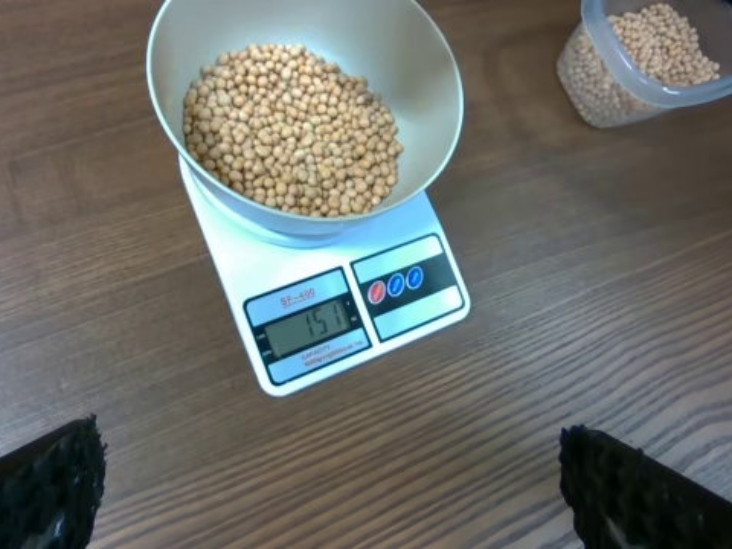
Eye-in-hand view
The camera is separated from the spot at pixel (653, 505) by 2.9 inches.
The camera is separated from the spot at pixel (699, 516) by 2.6 inches.
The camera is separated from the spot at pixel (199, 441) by 11.4 inches.
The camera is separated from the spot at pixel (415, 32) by 11.7 inches.
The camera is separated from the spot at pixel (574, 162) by 16.6 inches.
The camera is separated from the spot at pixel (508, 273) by 14.8 inches.
